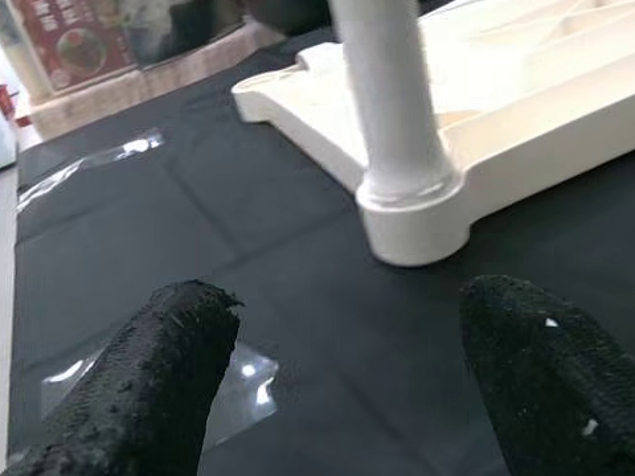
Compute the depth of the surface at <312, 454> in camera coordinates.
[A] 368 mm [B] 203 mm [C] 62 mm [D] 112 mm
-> B
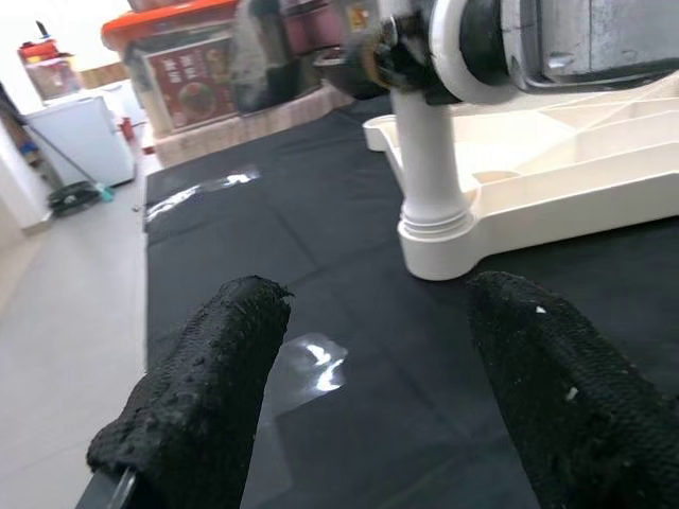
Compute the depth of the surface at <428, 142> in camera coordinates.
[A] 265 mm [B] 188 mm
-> A
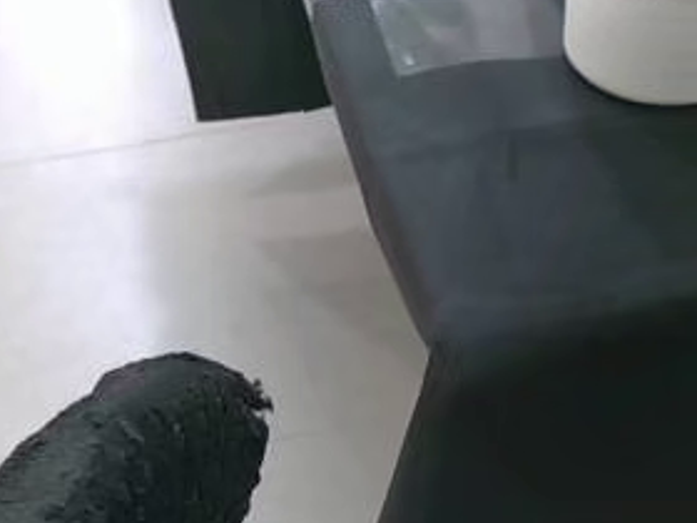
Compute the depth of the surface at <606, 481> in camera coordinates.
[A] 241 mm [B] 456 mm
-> A
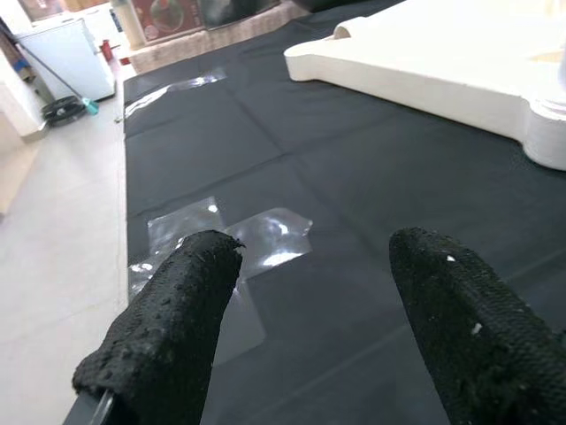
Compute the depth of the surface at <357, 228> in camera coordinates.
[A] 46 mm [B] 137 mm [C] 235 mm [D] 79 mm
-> C
